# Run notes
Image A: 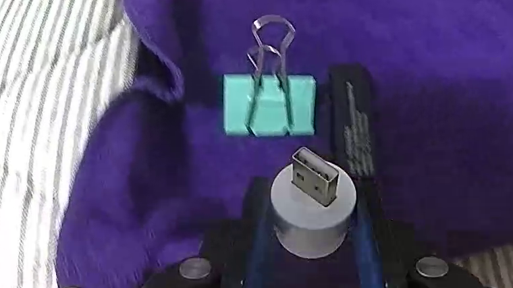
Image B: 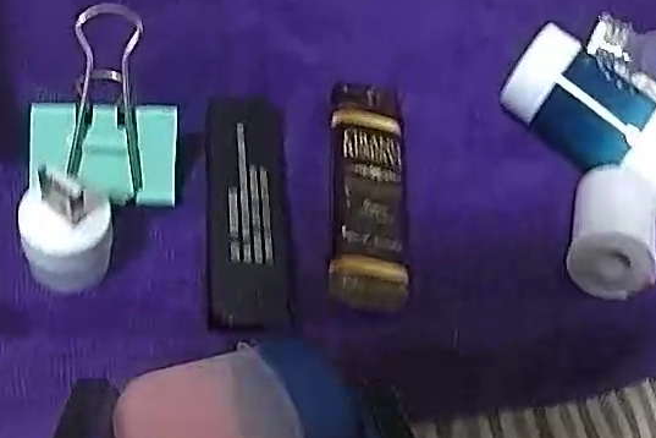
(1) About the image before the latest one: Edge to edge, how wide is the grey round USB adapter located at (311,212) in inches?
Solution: 0.9
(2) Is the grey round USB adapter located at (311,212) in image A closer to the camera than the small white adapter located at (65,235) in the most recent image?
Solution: Yes.
